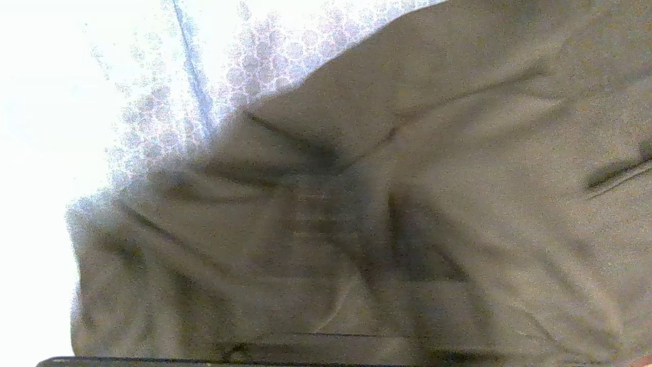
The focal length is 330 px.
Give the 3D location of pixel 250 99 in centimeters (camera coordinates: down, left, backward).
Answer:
(-3.6, 3.0, -13.4)

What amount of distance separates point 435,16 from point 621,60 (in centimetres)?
11.0

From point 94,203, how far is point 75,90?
42 millimetres

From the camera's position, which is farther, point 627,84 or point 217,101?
point 627,84

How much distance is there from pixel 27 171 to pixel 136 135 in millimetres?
39

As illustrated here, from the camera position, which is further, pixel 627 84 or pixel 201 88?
pixel 627 84

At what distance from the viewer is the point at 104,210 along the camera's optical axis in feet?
0.419

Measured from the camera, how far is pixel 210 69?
127mm

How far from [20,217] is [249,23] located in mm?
112

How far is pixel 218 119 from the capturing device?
0.133 metres

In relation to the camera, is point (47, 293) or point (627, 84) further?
point (627, 84)

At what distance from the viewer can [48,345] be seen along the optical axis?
0.449 ft

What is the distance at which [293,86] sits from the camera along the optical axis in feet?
0.456

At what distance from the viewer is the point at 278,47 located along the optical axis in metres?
0.133

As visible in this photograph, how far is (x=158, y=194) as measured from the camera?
13.4 cm

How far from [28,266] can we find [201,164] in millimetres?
75

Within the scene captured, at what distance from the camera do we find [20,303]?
0.425ft

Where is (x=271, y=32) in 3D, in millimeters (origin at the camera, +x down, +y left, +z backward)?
(-61, 21, -130)

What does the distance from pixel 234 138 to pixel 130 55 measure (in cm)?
4.7

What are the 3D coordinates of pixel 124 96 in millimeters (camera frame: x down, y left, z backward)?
(-34, 75, -122)

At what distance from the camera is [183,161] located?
0.440ft
